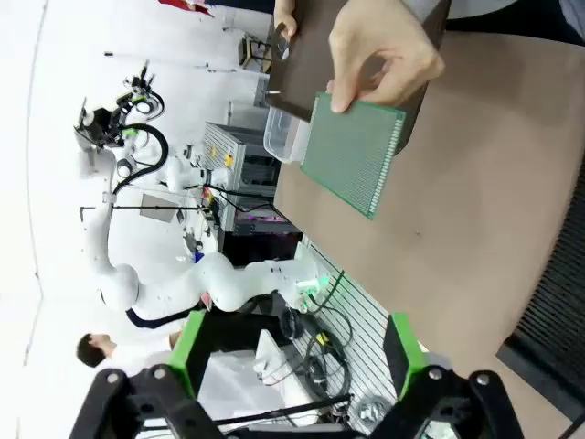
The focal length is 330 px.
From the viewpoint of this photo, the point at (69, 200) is 274 cm away.
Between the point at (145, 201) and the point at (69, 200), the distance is 94 cm.
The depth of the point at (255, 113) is 307 cm.
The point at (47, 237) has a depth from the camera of 274 cm.
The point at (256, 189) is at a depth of 210 cm.
